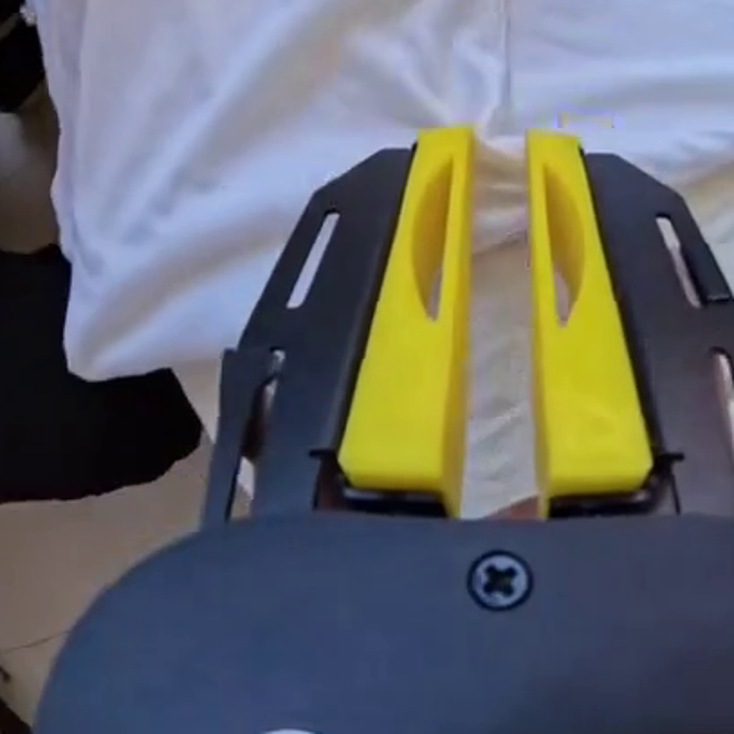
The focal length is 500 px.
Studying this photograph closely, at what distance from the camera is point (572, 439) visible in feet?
0.216

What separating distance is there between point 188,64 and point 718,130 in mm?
200

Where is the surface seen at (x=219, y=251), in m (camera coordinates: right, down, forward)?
(-0.046, -0.033, 0.152)

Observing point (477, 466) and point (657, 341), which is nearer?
point (657, 341)

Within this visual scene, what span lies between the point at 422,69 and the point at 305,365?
111 millimetres

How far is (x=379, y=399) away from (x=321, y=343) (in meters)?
0.014

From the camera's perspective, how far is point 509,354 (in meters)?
0.160

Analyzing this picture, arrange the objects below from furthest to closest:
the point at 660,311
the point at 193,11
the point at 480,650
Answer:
the point at 193,11
the point at 660,311
the point at 480,650

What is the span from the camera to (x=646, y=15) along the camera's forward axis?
0.139m

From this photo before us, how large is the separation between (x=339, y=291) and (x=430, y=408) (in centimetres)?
2.7

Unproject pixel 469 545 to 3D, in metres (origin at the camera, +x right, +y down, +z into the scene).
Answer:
(0.010, 0.020, 0.056)

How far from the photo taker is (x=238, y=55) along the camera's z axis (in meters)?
0.136

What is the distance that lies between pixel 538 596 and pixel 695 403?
36 mm

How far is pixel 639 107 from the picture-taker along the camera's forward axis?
14.5cm

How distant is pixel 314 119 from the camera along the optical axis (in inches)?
5.68

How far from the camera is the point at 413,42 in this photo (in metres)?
0.137

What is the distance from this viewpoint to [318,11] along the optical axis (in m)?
0.133

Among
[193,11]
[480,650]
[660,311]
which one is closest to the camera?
[480,650]

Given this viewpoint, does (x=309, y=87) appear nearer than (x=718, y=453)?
No

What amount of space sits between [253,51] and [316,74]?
0.070 feet

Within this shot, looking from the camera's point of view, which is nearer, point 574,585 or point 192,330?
point 574,585

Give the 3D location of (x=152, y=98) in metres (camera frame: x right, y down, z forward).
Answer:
(-0.074, -0.078, 0.143)

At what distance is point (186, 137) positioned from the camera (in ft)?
0.470
